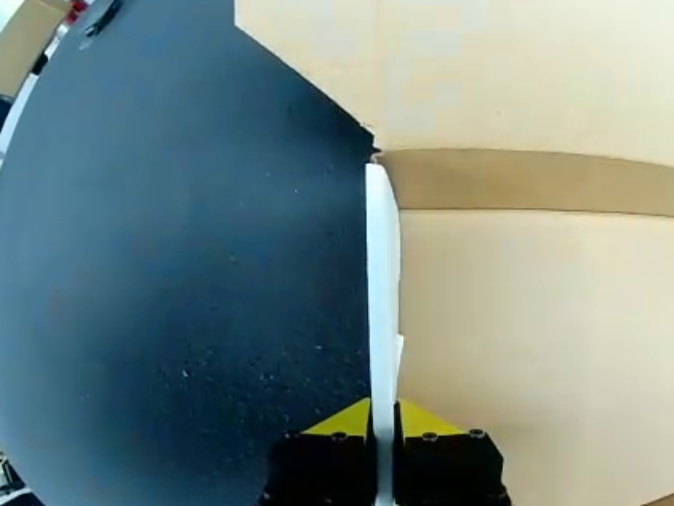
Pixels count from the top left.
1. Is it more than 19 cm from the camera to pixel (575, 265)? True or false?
False
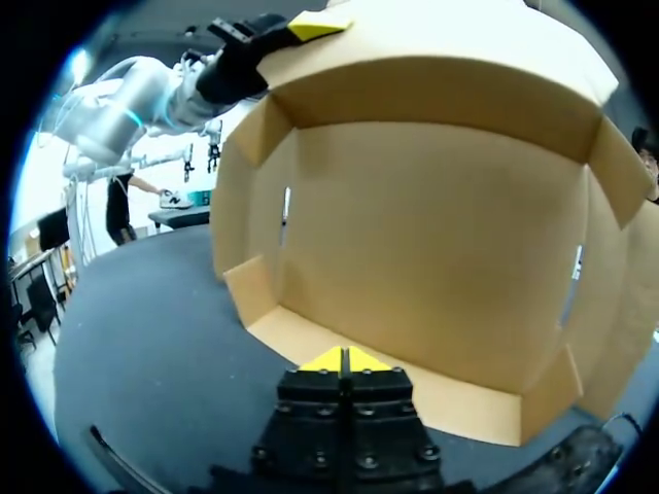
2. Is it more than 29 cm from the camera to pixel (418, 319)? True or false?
False
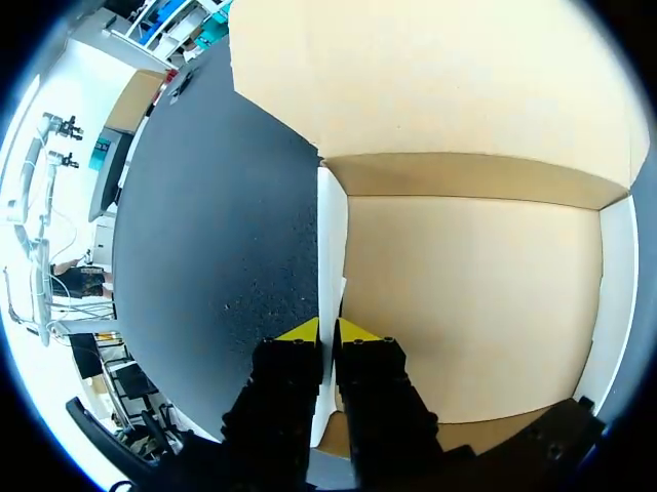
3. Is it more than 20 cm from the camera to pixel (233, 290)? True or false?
False
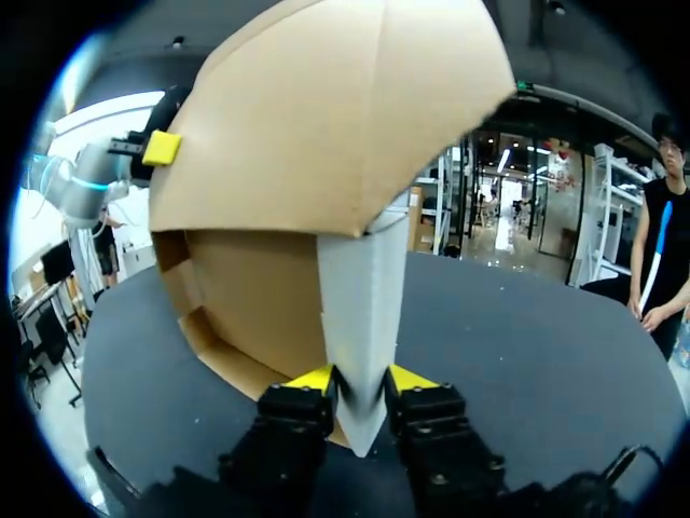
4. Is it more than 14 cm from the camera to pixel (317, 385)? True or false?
False
